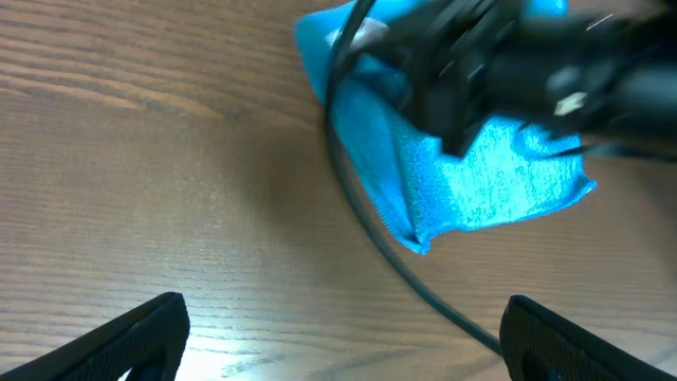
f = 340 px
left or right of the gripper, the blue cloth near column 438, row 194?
right

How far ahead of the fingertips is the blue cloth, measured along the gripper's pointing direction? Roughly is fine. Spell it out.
twenty centimetres

